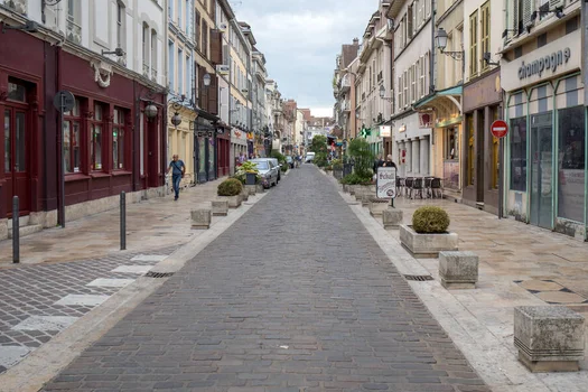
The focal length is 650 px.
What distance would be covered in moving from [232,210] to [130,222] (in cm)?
419

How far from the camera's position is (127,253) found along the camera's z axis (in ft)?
35.5

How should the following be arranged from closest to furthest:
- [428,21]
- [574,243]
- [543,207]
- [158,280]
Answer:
[158,280] < [574,243] < [543,207] < [428,21]

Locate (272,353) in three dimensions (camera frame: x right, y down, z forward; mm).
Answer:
(-172, 1271, 5281)

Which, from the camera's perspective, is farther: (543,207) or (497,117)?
(497,117)

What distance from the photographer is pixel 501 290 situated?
7706mm

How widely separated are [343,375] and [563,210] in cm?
962

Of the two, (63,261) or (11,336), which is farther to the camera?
(63,261)

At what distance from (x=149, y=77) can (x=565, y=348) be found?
21.6 m

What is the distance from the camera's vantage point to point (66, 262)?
32.5 feet

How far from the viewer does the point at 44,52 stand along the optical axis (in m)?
14.3

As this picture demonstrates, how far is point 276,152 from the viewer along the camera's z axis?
2297 inches

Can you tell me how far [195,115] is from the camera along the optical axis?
114 feet

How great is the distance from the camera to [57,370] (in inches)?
197

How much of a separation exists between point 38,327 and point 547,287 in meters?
5.73

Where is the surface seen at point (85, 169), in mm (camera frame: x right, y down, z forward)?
(-5648, -715, 17706)

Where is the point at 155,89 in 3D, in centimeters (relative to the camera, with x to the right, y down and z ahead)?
(-535, -412, 2509)

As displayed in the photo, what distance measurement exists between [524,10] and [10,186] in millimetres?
11891

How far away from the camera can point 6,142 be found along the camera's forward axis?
1316cm

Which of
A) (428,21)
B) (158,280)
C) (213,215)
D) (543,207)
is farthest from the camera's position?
(428,21)

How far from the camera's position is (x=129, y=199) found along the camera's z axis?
21859 mm

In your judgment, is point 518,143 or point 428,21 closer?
point 518,143

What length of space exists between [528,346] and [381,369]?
3.66 ft
